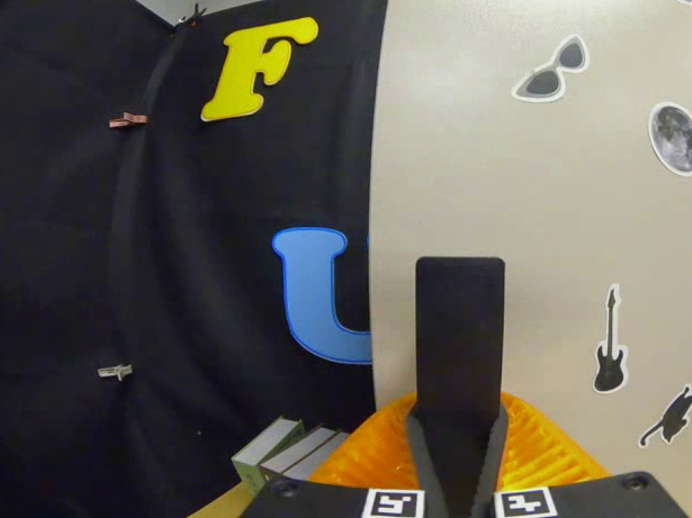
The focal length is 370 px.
How much distance separates the camera from the stiff black handle at (459, 323)? Give it in cm.
11 cm
Depth of the cabinet door at (589, 188) from the viewer? Give it in cm.
12 cm
Based on this photo, what's the distance between the stiff black handle at (459, 323) and the cabinet door at (589, 188)? Give it in cm.
9 cm
Please report the distance between the lens and pixel (398, 393). Give it in cm.
15 cm
What's the camera's distance to pixel (676, 160)? Give it in cm.
11 cm
Is it pixel (550, 469) or pixel (679, 360) that's farther from the camera?
pixel (679, 360)
From where this photo was taken, how far away is pixel (293, 372)? Give it in cm.
68 cm
